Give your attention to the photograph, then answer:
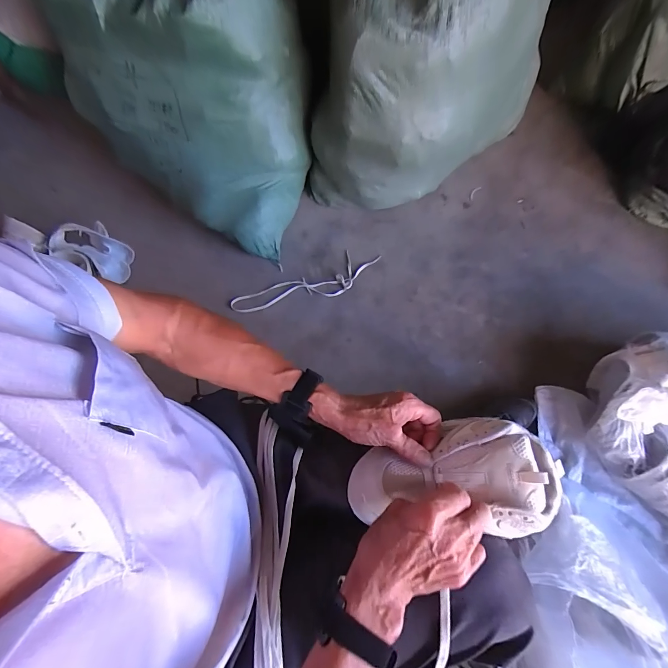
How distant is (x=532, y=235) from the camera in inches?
41.07

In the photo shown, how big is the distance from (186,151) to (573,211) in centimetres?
119.3

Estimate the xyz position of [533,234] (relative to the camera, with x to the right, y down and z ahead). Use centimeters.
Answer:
(61.9, -31.1, 104.4)

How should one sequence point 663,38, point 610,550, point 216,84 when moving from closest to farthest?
point 610,550, point 216,84, point 663,38

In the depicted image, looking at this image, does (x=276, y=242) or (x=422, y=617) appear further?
(x=276, y=242)

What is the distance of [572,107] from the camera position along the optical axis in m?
1.174

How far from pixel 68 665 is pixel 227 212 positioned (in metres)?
1.013

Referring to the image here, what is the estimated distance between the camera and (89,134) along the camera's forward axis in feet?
4.046

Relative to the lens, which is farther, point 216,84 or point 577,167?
point 577,167

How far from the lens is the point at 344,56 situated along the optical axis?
0.742 m

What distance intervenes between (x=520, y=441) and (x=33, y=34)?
1.746 m

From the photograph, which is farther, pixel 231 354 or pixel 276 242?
pixel 276 242

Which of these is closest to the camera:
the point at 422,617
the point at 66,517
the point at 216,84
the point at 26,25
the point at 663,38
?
the point at 66,517

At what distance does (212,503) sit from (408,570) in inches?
7.27

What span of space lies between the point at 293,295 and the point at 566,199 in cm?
92.5

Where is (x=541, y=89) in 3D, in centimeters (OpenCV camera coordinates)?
(73.1, -86.2, 118.4)

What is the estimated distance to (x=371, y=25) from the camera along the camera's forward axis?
655 mm

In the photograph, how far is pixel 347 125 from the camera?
2.657 ft

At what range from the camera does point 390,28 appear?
646mm

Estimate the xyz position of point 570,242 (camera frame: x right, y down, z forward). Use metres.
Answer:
(0.721, -0.279, 1.022)

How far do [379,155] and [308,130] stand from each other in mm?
296

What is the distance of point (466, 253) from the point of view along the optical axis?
3.387 ft

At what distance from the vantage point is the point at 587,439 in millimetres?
792
